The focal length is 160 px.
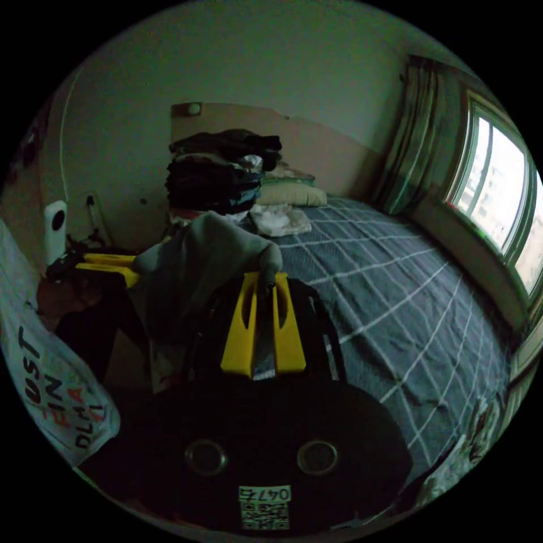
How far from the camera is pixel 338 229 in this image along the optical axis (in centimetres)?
93.2

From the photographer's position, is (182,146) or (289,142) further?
(289,142)

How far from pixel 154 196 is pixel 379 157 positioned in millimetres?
2516

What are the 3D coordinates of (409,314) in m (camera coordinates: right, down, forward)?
(0.605, 0.174, 0.535)

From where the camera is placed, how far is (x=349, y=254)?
748mm

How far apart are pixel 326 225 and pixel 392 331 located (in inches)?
28.03

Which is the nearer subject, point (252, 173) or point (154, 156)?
point (252, 173)

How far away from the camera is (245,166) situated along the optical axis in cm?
57.2

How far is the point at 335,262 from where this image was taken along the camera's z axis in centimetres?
68.2

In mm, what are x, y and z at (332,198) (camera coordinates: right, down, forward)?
(598, -766, 1436)

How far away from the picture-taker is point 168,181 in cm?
62.9

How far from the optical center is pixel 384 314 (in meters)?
0.515

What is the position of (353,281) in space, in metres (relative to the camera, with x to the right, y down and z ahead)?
(0.334, 0.027, 0.614)

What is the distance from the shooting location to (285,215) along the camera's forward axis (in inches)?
33.87

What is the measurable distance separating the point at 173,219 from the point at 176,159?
29.7 cm

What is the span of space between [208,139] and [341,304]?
33.70 inches

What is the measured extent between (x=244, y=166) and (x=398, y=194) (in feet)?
6.005

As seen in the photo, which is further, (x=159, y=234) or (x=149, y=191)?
(x=159, y=234)

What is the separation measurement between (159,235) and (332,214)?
1.538 meters

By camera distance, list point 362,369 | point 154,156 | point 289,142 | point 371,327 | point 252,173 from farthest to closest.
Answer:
point 289,142
point 154,156
point 252,173
point 371,327
point 362,369

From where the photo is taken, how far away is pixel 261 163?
26.31 inches

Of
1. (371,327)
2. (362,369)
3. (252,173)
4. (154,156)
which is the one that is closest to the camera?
(362,369)

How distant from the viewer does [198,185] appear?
58.6cm
